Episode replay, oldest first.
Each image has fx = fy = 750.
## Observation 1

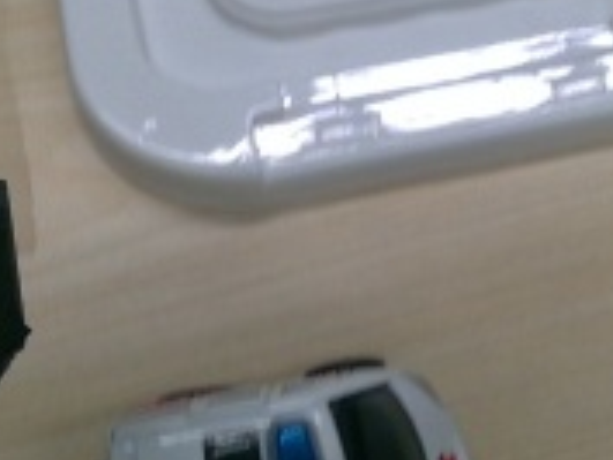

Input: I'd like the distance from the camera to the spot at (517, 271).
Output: 16.2 centimeters
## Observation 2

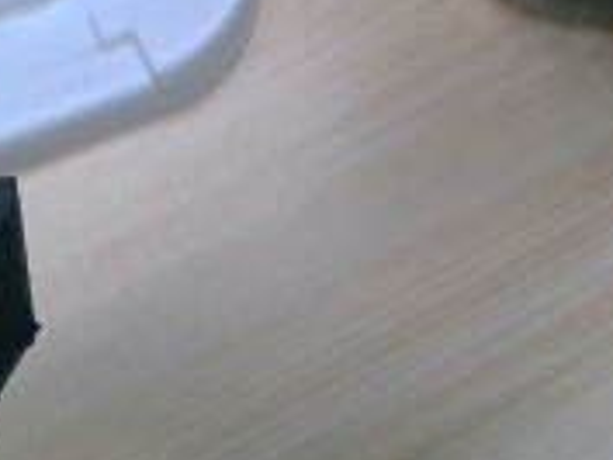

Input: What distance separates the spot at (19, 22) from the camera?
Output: 17.7 centimeters
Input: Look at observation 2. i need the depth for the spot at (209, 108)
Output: 17.9 centimeters
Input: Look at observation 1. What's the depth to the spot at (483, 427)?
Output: 15.1 centimeters
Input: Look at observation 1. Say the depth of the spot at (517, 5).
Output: 17.6 centimeters
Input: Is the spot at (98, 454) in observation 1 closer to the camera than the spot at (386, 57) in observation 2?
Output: yes
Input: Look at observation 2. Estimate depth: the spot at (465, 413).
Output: 15.5 centimeters
